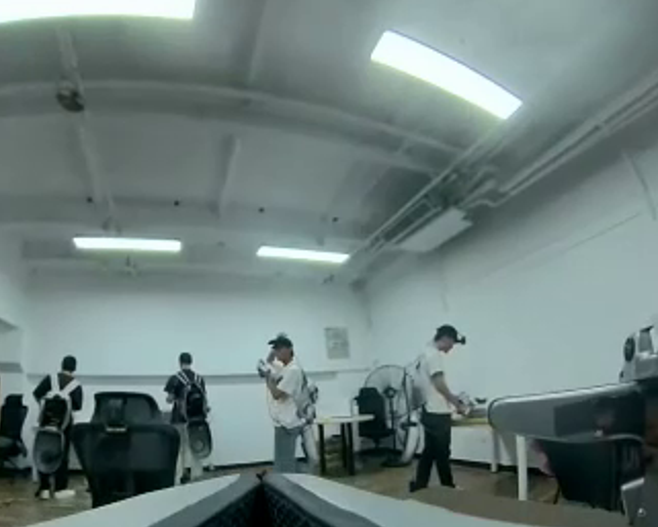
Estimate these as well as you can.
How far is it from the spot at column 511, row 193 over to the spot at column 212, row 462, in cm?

499.1cm

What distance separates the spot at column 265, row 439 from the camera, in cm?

412.1cm

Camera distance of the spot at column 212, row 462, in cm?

363.6cm

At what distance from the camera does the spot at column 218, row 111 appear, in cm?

244.8cm

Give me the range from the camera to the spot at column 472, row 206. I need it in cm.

338.0cm

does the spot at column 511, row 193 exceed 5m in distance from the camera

no

